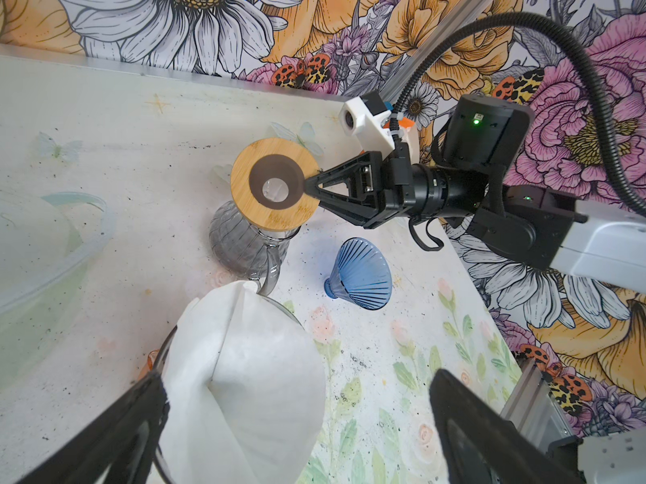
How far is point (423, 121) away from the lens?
2.532ft

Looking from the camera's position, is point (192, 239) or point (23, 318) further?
point (192, 239)

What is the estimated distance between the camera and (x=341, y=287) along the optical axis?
0.358 metres

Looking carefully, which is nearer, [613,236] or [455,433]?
[455,433]

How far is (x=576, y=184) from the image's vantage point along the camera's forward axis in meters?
0.587

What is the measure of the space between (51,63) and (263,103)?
1.018 ft

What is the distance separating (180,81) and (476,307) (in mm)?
732

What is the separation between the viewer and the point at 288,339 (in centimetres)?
19.0

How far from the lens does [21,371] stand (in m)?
0.212

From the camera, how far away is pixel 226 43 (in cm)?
45.3

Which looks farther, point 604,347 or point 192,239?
point 604,347

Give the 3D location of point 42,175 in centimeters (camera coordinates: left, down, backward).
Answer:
(30.8, -6.8, -26.9)

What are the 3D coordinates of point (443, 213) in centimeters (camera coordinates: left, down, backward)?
(-13.7, -3.2, -33.0)

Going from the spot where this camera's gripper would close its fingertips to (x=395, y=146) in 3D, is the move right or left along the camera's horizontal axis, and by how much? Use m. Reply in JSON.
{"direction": "right", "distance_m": 0.082}

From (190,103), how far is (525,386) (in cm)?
84.7

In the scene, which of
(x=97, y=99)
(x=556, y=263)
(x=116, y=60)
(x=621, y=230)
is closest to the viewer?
(x=621, y=230)

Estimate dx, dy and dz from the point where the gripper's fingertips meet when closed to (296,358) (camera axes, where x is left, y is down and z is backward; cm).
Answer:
(1.0, 2.8, -9.7)

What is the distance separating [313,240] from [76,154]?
13.08 inches

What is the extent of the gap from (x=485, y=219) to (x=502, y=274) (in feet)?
1.647

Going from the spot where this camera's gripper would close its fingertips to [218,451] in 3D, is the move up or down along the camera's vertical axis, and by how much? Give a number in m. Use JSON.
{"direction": "down", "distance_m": 0.064}

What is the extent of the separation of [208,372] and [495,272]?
726 mm

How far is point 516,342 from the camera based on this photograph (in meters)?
0.722

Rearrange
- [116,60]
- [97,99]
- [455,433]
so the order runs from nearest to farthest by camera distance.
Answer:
[455,433] → [97,99] → [116,60]

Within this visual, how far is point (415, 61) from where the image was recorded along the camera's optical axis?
0.721 metres

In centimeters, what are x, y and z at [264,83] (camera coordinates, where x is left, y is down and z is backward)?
(12.8, -31.9, -56.7)

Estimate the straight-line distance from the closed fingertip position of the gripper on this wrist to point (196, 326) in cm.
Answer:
9.3

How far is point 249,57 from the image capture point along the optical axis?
49.7 cm
